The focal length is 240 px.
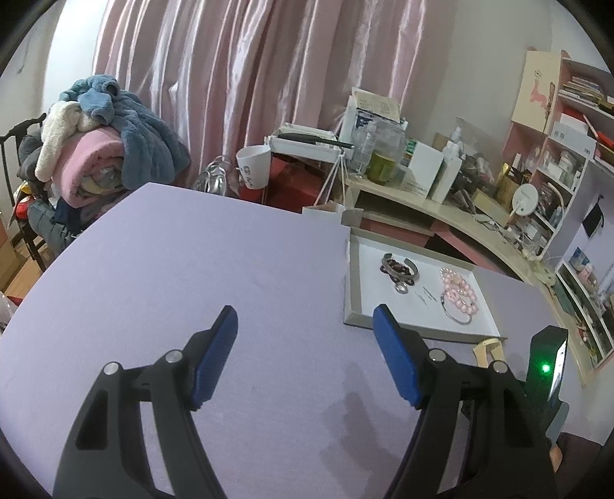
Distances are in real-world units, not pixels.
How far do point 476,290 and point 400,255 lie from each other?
0.188m

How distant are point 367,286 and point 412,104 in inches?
38.28

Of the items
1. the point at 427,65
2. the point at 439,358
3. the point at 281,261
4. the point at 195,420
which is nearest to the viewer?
the point at 439,358

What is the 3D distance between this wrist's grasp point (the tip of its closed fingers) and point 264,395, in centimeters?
12.2

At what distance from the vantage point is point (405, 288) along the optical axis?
1.131 ft

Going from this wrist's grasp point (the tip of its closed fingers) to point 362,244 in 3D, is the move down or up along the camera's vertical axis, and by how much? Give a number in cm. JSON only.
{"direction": "up", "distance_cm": 4.6}

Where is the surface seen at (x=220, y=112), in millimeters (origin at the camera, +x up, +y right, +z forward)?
(600, -372, 848)

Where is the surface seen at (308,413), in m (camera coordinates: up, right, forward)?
(-0.151, 0.002, 0.182)

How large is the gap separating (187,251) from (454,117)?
123.8cm

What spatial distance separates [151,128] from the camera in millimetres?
716

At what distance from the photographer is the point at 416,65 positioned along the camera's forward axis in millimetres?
663

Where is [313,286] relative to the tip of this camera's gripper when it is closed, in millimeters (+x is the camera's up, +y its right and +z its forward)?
(-12, 10, 184)

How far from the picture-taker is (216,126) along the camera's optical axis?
34.82 inches

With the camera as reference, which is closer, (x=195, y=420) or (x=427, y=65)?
(x=195, y=420)

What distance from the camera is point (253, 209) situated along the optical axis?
1.421 ft

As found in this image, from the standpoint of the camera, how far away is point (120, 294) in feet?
0.728

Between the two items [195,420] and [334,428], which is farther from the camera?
[334,428]

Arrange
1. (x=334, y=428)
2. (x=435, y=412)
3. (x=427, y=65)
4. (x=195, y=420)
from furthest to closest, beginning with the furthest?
(x=427, y=65) → (x=334, y=428) → (x=195, y=420) → (x=435, y=412)

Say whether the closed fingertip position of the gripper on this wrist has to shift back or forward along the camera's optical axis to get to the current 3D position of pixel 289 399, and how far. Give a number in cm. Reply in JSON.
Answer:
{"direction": "forward", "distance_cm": 6.0}

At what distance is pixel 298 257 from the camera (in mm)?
354

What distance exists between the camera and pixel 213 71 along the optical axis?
71.0 centimetres

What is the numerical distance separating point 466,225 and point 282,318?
784 mm

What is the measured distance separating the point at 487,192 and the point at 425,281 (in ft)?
3.114

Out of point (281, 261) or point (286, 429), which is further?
point (281, 261)

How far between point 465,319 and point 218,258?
0.402 meters

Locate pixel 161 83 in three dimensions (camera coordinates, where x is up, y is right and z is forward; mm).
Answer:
(794, -683, 742)

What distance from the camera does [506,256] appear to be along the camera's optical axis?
62.3 cm
